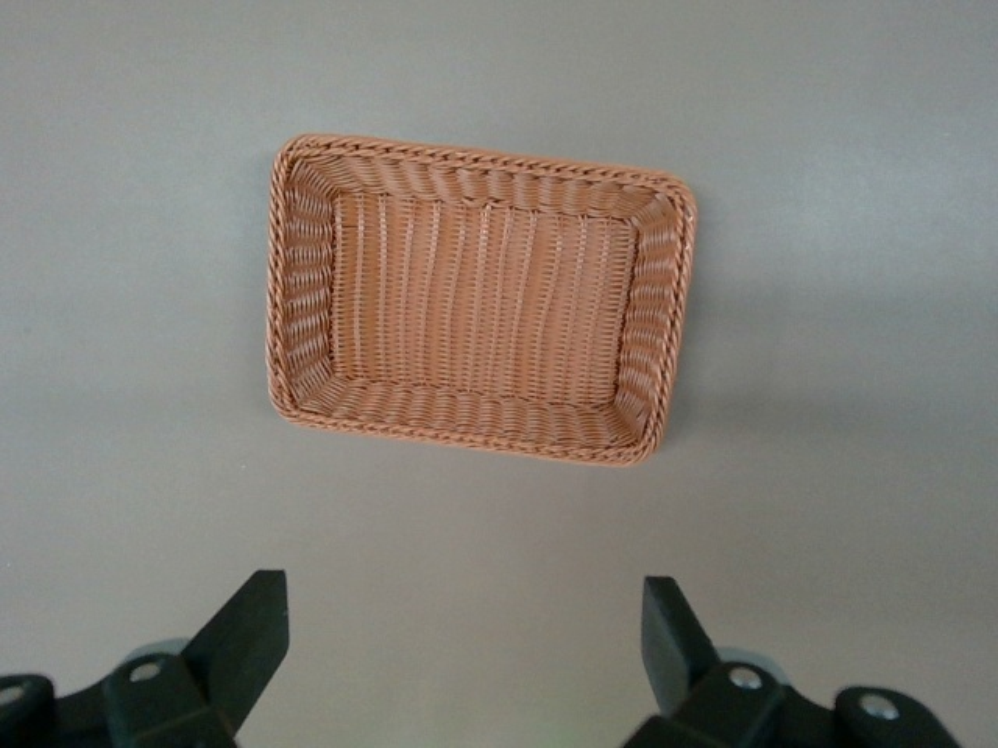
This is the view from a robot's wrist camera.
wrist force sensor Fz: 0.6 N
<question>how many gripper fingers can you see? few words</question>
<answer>Two fingers</answer>
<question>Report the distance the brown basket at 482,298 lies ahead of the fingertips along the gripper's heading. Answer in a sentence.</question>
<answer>For the fingertips to be even with the brown basket at 482,298, the arm must advance 40.2 cm.</answer>
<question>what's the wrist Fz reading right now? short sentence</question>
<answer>The wrist Fz reading is 0.6 N.</answer>
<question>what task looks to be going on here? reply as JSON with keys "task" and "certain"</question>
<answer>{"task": "possibly approaching an empty basket with an open gripper", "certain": false}</answer>
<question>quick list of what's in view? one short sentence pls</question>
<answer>A woven orange-brown basket on a plain grey surface, plus black gripper fingers at the bottom edge.</answer>
